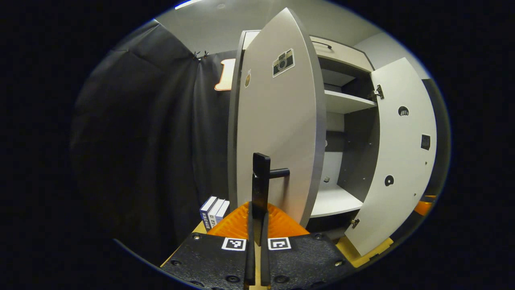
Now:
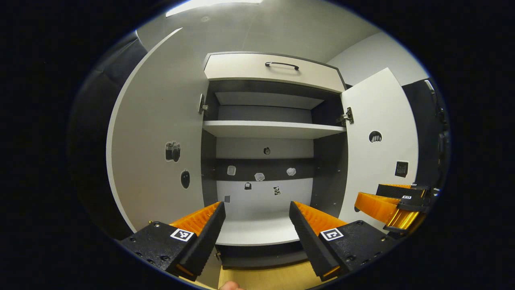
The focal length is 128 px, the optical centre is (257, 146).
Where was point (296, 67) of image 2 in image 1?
[329, 46]
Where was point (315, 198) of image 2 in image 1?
[344, 173]
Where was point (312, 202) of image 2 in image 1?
[340, 178]
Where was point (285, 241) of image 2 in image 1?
[317, 212]
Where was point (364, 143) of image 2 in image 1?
[394, 116]
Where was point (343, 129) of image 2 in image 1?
[375, 103]
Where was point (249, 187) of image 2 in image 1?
hidden
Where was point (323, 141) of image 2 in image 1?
[354, 116]
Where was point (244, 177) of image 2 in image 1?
hidden
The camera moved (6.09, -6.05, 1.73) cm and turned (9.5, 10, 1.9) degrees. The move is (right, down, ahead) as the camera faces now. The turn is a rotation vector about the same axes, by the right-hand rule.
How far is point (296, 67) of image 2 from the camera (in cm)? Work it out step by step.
Match in image 1: (329, 46)
Lens distortion: too large to triangulate
Depth ≈ 34.9 cm
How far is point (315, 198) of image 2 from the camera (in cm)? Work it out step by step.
Match in image 1: (344, 173)
Lens distortion: too large to triangulate
Depth ≈ 55.9 cm
